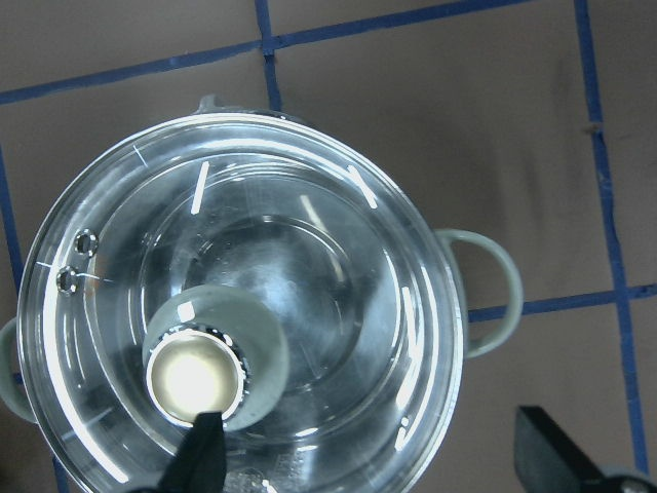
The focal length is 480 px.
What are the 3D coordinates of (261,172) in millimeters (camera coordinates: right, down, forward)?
(-44, -47, 303)

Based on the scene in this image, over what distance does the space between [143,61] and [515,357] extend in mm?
383

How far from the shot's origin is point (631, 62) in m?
0.357

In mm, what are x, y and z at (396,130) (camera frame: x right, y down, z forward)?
(52, -91, 374)

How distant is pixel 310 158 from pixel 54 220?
0.475ft

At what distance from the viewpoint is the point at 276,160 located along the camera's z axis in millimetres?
282

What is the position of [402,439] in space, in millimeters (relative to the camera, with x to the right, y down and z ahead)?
(40, 105, 261)

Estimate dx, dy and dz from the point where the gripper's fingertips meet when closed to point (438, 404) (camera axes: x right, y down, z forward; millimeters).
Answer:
(46, 26, 93)

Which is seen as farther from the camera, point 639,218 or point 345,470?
point 639,218

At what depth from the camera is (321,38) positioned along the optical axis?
1.230 feet

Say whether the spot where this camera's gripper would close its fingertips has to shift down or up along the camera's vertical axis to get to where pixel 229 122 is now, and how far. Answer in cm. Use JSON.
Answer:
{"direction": "up", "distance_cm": 12.6}

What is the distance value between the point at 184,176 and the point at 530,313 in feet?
0.909

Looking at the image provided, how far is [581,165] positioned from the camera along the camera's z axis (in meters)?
0.365

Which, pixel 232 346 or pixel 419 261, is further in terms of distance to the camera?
pixel 419 261

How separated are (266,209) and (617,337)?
28.7 centimetres

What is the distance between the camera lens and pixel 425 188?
0.375 meters

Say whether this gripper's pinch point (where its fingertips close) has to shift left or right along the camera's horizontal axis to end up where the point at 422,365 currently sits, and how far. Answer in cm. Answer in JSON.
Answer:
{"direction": "right", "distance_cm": 3.9}

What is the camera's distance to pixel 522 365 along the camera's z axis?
14.88 inches

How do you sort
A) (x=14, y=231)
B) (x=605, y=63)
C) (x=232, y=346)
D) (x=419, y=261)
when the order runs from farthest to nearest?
(x=14, y=231) → (x=605, y=63) → (x=419, y=261) → (x=232, y=346)

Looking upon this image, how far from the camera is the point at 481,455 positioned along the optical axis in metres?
0.385

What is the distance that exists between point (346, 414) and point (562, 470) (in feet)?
0.727

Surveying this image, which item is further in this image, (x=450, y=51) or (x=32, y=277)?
(x=450, y=51)

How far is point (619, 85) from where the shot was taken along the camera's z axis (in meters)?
0.358

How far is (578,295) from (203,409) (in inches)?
11.87

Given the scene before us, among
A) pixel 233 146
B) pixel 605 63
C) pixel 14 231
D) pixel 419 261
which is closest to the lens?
pixel 419 261

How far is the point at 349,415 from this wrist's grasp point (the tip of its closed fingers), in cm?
17.0

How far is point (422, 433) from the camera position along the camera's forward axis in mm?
255
